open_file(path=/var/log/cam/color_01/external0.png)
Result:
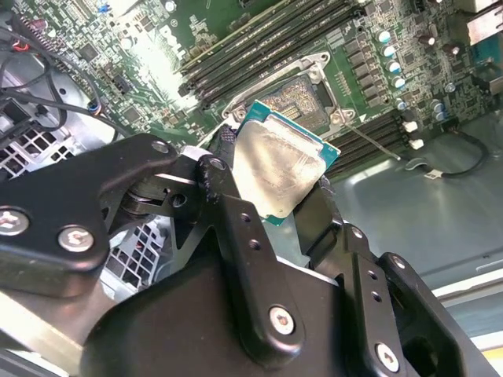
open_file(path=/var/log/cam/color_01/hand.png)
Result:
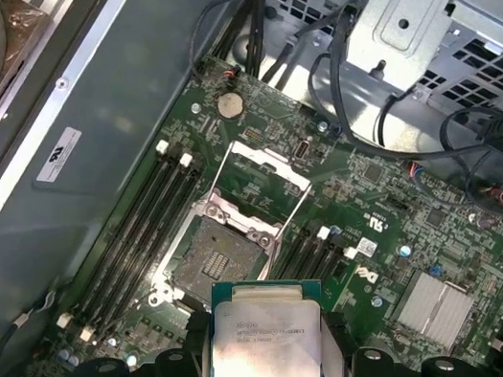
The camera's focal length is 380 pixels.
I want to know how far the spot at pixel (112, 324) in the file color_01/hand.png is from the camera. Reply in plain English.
0.287 m or so.

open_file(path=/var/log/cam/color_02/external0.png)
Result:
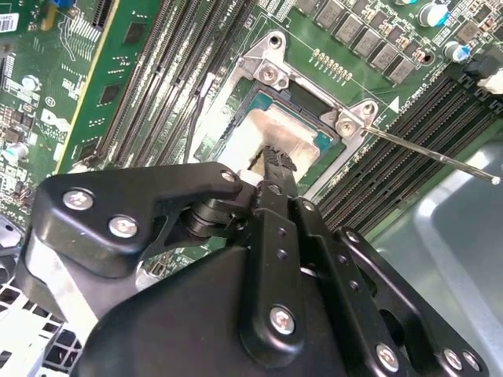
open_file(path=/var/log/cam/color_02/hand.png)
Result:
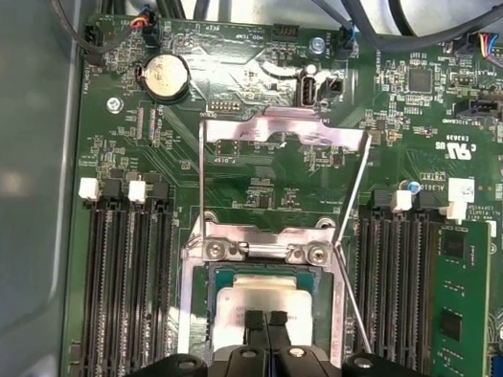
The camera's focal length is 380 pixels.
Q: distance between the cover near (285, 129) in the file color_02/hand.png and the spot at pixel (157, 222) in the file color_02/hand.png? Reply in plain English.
~0.072 m

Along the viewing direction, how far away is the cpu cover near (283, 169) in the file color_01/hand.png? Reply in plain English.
Roughly 0.296 m from the viewpoint.

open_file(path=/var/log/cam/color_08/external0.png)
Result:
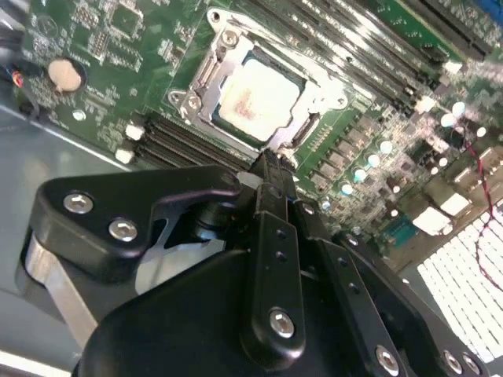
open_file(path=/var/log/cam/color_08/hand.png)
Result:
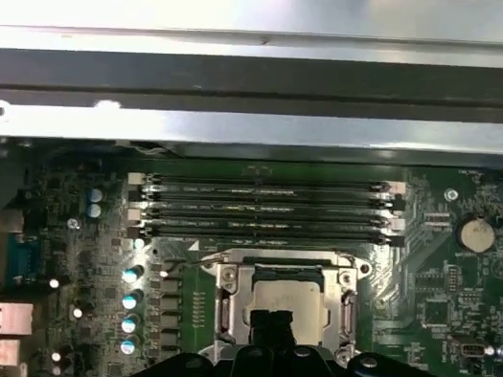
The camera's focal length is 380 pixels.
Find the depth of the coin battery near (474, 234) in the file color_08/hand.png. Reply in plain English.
I'd estimate 0.227 m.

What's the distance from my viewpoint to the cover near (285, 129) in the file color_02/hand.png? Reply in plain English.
0.170 m.

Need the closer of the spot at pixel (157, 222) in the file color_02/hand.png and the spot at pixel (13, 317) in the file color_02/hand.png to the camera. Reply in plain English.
The spot at pixel (13, 317) in the file color_02/hand.png, it seems.

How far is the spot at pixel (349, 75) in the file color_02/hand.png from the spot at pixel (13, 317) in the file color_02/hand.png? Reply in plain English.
Somewhere around 0.175 m.

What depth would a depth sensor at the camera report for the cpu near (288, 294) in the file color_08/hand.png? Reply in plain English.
0.222 m, roughly.

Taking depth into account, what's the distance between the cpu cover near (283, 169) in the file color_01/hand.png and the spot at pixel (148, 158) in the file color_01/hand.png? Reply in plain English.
Estimated: 0.107 m.

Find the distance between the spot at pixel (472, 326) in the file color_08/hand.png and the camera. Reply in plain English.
Depth: 0.233 m.

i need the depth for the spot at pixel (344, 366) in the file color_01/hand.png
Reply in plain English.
0.117 m.

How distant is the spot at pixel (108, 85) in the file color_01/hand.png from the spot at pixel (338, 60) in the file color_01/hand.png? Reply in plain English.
Close to 0.136 m.

